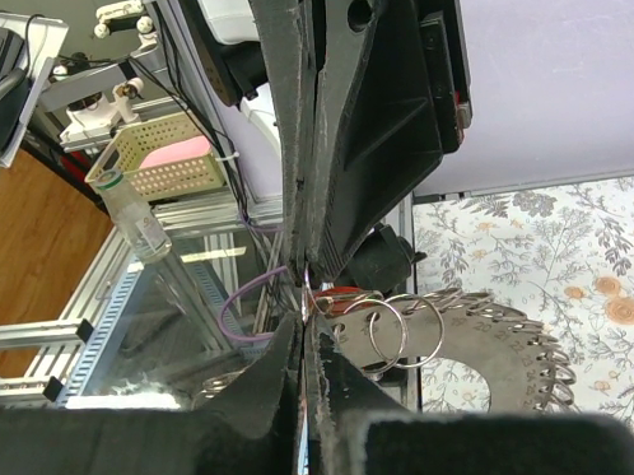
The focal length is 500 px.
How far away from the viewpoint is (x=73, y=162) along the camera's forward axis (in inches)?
65.45

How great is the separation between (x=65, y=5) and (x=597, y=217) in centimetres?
237.1

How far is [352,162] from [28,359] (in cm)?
91.0

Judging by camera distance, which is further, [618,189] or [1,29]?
[618,189]

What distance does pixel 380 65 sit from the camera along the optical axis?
6.80 inches

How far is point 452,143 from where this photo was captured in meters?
0.192

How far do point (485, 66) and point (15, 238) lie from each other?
77.94 inches

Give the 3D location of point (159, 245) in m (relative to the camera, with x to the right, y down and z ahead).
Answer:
(-0.270, 0.014, 0.851)

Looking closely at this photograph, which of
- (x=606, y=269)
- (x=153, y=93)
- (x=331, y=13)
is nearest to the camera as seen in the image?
(x=331, y=13)

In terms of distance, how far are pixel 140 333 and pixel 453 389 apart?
46.6 cm

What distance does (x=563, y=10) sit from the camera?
657 millimetres

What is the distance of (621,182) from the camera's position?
0.718m

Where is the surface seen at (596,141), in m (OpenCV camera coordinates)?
(0.427, -0.146, 0.770)

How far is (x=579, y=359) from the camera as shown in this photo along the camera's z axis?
534 mm

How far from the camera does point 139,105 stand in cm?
136.0

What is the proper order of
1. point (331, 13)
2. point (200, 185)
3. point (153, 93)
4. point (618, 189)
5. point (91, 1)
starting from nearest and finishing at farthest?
point (331, 13), point (618, 189), point (200, 185), point (153, 93), point (91, 1)

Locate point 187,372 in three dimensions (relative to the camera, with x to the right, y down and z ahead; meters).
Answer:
(-0.175, 0.183, 0.663)

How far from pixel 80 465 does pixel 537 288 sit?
65.8cm

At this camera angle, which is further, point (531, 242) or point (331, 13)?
point (531, 242)

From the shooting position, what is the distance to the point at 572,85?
71.9 cm

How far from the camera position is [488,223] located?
0.729m

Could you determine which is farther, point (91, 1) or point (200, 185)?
point (91, 1)

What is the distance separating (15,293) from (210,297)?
156.4 cm
